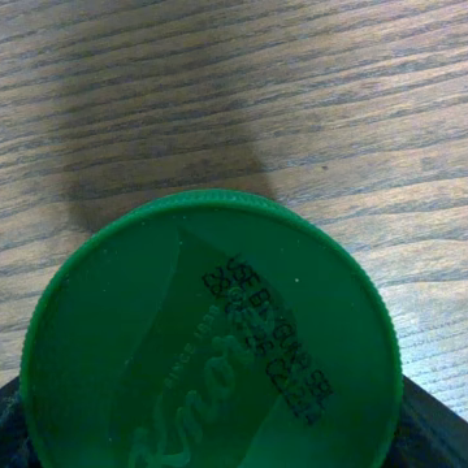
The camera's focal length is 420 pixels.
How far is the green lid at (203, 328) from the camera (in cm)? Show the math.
Real span ≈ 5.7 cm
Edges: (29, 328), (391, 328)
Span in pixels = 391 - 29 = 362 px
Depth = focal length × real span / span in pixels = 420 × 5.7 / 362 = 6.6 cm
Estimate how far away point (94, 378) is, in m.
0.07
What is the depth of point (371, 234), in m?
0.13
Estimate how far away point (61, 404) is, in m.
0.07
